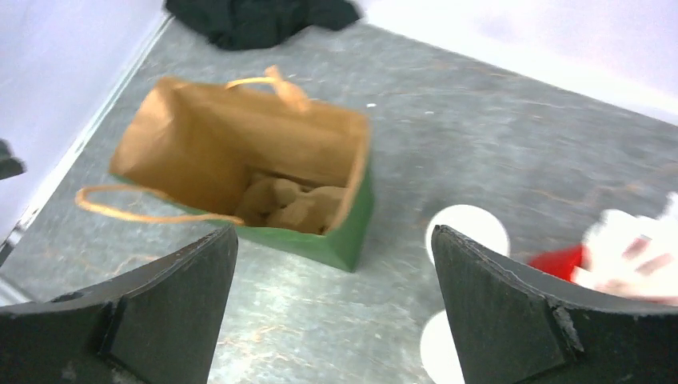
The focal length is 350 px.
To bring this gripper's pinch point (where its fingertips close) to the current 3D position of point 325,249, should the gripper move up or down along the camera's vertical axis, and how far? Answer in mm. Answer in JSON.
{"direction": "down", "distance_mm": 42}

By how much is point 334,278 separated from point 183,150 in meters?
0.28

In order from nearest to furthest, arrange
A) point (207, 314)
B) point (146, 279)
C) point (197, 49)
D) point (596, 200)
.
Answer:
point (146, 279), point (207, 314), point (596, 200), point (197, 49)

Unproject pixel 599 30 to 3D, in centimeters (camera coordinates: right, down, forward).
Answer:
(36.2, -22.4, 47.3)

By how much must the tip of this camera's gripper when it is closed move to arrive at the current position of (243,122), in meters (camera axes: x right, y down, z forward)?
(-0.104, -0.096, 0.240)

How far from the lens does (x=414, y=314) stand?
1.619 feet

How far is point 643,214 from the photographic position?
19.19 inches

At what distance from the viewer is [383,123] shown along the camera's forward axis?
58.0 cm

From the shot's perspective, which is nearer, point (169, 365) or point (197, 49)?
point (169, 365)

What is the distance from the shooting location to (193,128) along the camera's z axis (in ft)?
1.25

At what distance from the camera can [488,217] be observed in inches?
16.00

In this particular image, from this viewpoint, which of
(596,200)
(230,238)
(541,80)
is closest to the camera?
(230,238)

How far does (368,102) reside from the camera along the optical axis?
0.59 metres

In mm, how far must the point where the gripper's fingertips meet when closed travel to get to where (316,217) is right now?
353

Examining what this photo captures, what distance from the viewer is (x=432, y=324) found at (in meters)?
0.39

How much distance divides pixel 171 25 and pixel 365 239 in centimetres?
59.2

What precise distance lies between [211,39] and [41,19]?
27.1 cm

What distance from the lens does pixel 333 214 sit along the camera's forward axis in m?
0.50

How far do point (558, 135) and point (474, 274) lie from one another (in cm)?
53.9

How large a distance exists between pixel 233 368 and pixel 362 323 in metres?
0.20

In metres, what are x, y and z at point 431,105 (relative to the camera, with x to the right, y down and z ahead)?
(0.157, -0.147, 0.577)

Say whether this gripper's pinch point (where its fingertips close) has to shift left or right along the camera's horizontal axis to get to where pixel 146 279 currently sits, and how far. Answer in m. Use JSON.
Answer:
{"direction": "left", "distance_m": 0.046}

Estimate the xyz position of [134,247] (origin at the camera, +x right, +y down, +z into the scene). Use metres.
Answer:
(-0.343, 0.092, 0.582)

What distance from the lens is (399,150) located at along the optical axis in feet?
1.85

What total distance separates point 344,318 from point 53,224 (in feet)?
1.79

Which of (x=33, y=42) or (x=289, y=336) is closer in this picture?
(x=289, y=336)

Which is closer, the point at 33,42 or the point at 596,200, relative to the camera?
the point at 596,200
